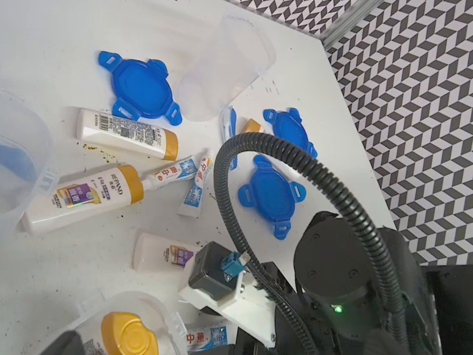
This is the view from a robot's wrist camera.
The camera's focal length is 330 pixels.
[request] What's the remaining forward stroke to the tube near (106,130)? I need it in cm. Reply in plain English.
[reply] Measured along the approach axis, the fingertips are short of the tube near (106,130) by 28.5 centimeters.
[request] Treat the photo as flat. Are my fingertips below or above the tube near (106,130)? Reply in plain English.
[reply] In the photo, the fingertips are below the tube near (106,130).
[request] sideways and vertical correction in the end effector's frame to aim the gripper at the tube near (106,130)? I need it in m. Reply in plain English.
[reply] The in-plane displacement from the gripper axis to the tube near (106,130) amounts to 0.116 meters left and 0.059 meters down.
